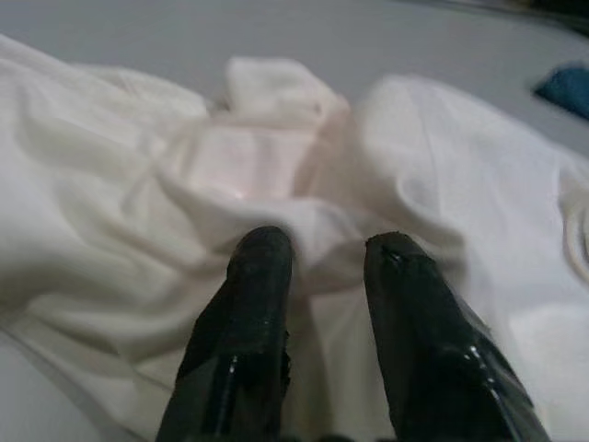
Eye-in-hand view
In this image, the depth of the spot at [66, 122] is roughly 128 mm.
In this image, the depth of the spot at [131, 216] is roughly 111 mm.
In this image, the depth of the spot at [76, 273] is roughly 101 mm.
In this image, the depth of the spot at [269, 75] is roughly 169 mm.
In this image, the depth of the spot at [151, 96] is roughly 173 mm.
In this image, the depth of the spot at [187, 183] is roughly 115 mm.
